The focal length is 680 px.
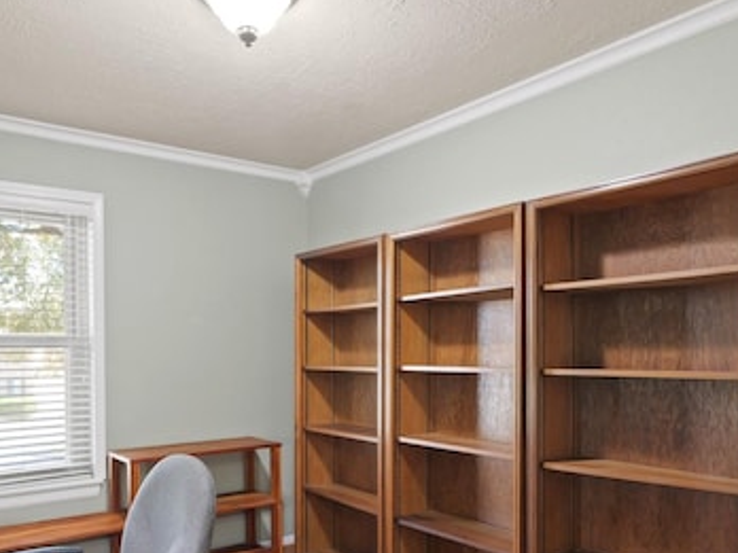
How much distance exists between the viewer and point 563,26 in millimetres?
2617

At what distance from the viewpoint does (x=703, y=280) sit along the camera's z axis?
2.39 m

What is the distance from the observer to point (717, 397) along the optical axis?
246cm

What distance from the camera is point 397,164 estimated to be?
3.87 m

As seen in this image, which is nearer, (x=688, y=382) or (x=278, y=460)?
(x=688, y=382)

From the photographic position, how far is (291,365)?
4338 millimetres

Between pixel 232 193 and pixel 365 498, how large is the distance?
2.00 meters

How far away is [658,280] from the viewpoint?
2362mm

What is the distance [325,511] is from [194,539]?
221 cm

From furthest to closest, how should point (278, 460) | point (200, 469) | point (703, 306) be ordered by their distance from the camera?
point (278, 460) > point (703, 306) > point (200, 469)

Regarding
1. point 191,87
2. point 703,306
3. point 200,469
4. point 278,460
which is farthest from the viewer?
point 278,460

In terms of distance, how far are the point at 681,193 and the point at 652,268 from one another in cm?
29

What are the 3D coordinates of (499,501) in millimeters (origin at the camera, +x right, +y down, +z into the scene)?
(607, 1059, 3142)

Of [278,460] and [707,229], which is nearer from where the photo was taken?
[707,229]

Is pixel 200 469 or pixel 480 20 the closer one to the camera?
pixel 200 469

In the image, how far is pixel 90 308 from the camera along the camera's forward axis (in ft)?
11.5

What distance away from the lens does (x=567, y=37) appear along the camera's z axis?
2704 millimetres

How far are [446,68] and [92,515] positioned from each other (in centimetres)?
281

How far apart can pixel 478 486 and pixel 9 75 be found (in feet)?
9.20

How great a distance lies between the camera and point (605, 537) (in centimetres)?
273

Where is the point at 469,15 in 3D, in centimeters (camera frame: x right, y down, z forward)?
(34, -90, 250)

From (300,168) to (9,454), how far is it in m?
2.40

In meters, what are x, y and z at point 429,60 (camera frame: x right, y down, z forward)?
(0.24, -0.86, 2.86)
